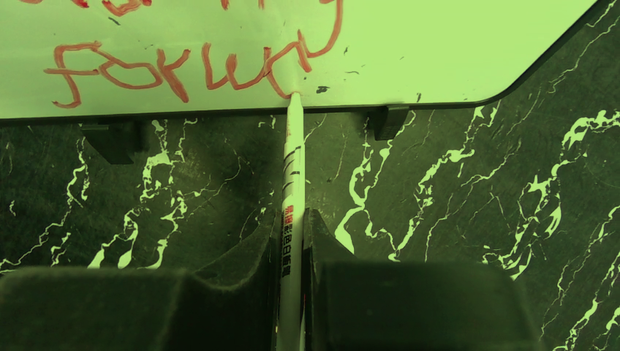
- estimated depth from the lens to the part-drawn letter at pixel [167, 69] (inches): 5
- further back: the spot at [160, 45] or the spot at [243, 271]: spot at [160, 45]
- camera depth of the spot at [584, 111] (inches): 10
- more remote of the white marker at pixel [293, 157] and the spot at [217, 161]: spot at [217, 161]
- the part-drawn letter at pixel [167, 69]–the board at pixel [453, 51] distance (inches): 5
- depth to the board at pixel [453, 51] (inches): 6
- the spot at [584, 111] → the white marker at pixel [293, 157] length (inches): 10
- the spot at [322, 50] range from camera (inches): 6
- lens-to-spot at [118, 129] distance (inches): 6
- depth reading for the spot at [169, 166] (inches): 8
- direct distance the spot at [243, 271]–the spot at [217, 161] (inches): 5
